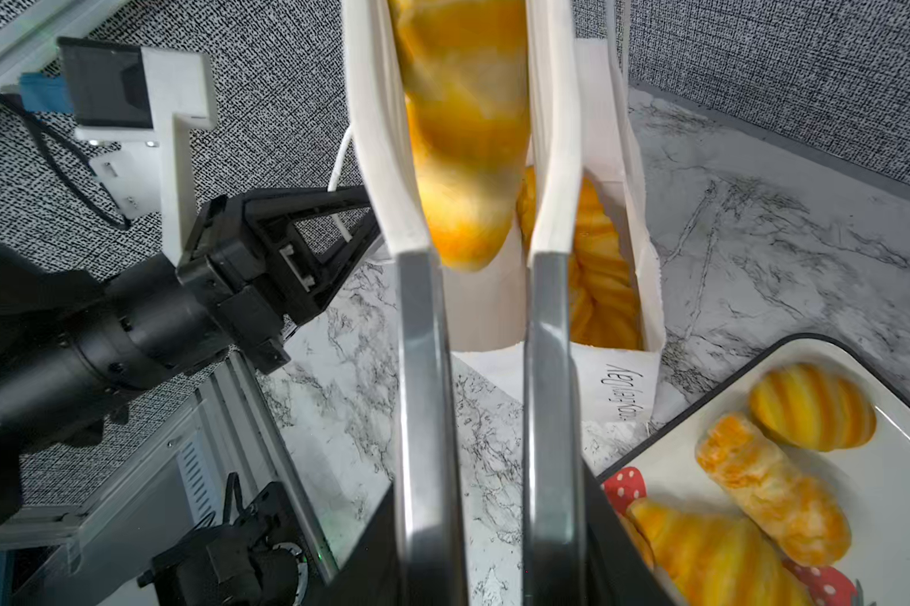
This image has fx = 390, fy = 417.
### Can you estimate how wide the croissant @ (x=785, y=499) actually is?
5 cm

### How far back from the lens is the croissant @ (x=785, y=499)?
31 cm

